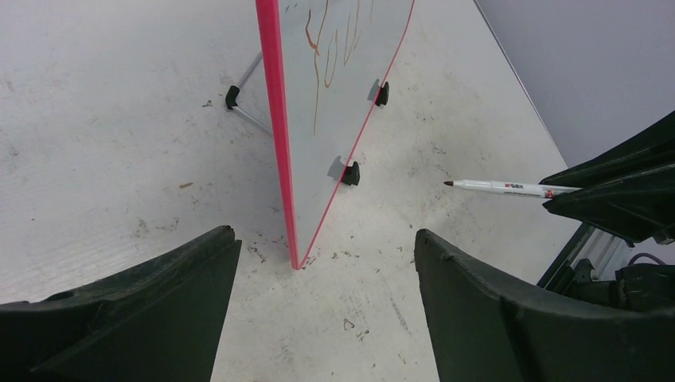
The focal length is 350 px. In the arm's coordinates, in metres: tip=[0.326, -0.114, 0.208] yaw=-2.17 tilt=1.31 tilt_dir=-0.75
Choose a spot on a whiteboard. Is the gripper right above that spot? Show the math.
Whiteboard: at (329, 55)
Spot straight below the gripper: (218, 284)
Gap right in the picture ≈ -0.004 m
Gap up in the picture ≈ 0.092 m
Picture right, in the arm's axes = (cos(yaw), sin(yaw)) = (cos(-2.17), sin(-2.17)) = (-0.564, -0.826)
Picture up, in the arm's axes = (-sin(yaw), cos(yaw)) = (0.826, -0.564)
Move = gap right * picture right + gap up * picture up = -0.004 * (-0.564, -0.826) + 0.092 * (0.826, -0.564) = (0.078, -0.049) m
Target = tip + move = (0.326, -0.114) + (0.078, -0.049) = (0.404, -0.163) m
Distance to move = sqrt(0.078^2 + (-0.049)^2) = 0.092 m
Lined up (within 0.02 m)? 0.092 >= 0.02, so no
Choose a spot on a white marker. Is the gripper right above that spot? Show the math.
White marker: at (542, 191)
Spot straight below the gripper: (218, 284)
Gap right in the picture ≈ 0.188 m
Gap up in the picture ≈ 0.062 m
Picture right, in the arm's axes = (cos(yaw), sin(yaw)) = (cos(-2.17), sin(-2.17)) = (-0.564, -0.826)
Picture up, in the arm's axes = (-sin(yaw), cos(yaw)) = (0.826, -0.564)
Move = gap right * picture right + gap up * picture up = 0.188 * (-0.564, -0.826) + 0.062 * (0.826, -0.564) = (-0.055, -0.190) m
Target = tip + move = (0.326, -0.114) + (-0.055, -0.190) = (0.271, -0.304) m
Distance to move = sqrt((-0.055)^2 + (-0.190)^2) = 0.198 m
Lined up (within 0.02 m)? 0.198 >= 0.02, so no
